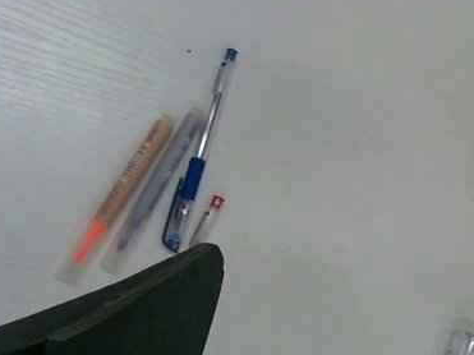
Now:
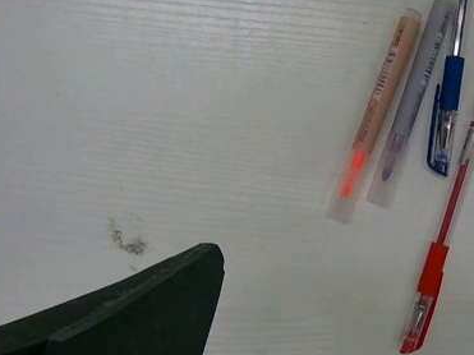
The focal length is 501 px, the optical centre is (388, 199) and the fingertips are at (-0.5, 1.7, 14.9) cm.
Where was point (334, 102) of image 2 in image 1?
[82, 178]
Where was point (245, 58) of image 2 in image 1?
out of view
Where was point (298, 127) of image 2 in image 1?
[41, 194]
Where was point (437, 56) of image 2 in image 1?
[183, 156]
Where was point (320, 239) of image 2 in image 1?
[43, 299]
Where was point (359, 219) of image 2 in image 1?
[88, 282]
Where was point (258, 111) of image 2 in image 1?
[2, 175]
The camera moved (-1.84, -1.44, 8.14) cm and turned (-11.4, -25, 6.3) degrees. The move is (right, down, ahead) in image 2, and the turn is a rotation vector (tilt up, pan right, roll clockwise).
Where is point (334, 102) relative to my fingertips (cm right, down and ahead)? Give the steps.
Match in image 1: (82, 178)
Lens distortion: small, but there's too little parallax to triangulate reliably
Depth by eye: about 26.7 cm
Right of the camera = (x - centre x) * depth / focal length = (334 - 388) * 26.7 / 501 = -2.9 cm
Down from the camera = (y - centre y) * depth / focal length = (102 - 199) * 26.7 / 501 = -5.2 cm
From the fingertips = (right, down, depth) - fingertips = (-2.9, -5.2, 26.7) - (-0.5, 1.7, 14.9) = (-2.4, -6.9, 11.8) cm
Between the fingers? no
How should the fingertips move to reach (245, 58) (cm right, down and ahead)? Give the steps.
Match in image 1: out of view, so can't triangulate
Depth by eye: about 25.7 cm
Right of the camera = (x - centre x) * depth / focal length = (245 - 388) * 25.7 / 501 = -7.3 cm
Down from the camera = (y - centre y) * depth / focal length = (58 - 199) * 25.7 / 501 = -7.2 cm
From the fingertips = (right, down, depth) - fingertips = (-7.3, -7.2, 25.7) - (-0.5, 1.7, 14.9) = (-6.8, -8.9, 10.8) cm
Between the fingers? no
